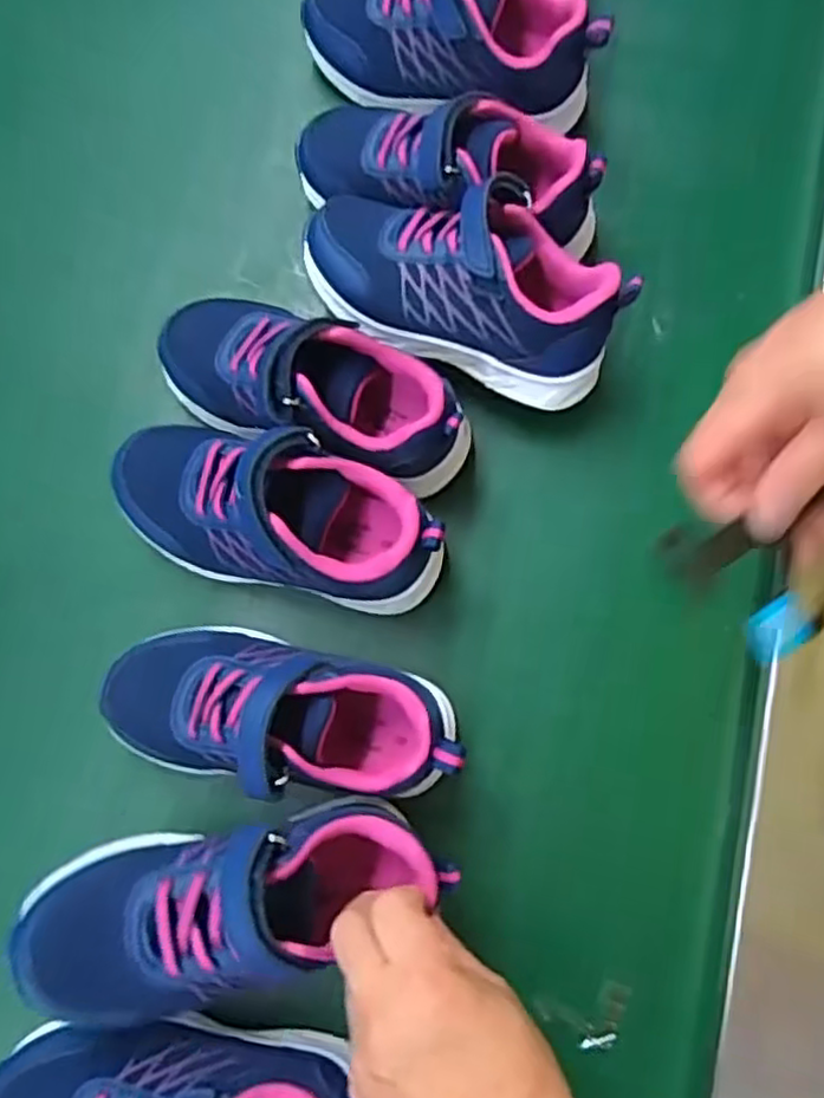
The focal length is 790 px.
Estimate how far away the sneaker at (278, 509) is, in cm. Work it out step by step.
Opposite edges: (110, 474), (446, 547)
True size parallel to the image plane ≈ 17.2 cm
Size in pixels = √((446 - 110)² + (547 - 474)²) = 344 px
Distance = focal length × true size / size in pixels = 790 × 17.2 / 344 = 39.5 cm
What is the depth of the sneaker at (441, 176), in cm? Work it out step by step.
Opposite edges: (300, 133), (597, 190)
True size parallel to the image plane ≈ 16.7 cm
Size in pixels = √((597 - 300)² + (190 - 133)²) = 302 px
Distance = focal length × true size / size in pixels = 790 × 16.7 / 302 = 43.7 cm
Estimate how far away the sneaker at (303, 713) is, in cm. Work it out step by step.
Opposite edges: (106, 674), (460, 770)
True size parallel to the image plane ≈ 17.5 cm
Size in pixels = √((460 - 106)² + (770 - 674)²) = 367 px
Distance = focal length × true size / size in pixels = 790 × 17.5 / 367 = 37.7 cm
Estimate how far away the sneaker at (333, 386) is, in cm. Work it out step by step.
Opposite edges: (159, 334), (471, 441)
True size parallel to the image plane ≈ 17.0 cm
Size in pixels = √((471 - 159)² + (441 - 334)²) = 330 px
Distance = focal length × true size / size in pixels = 790 × 17.0 / 330 = 40.7 cm
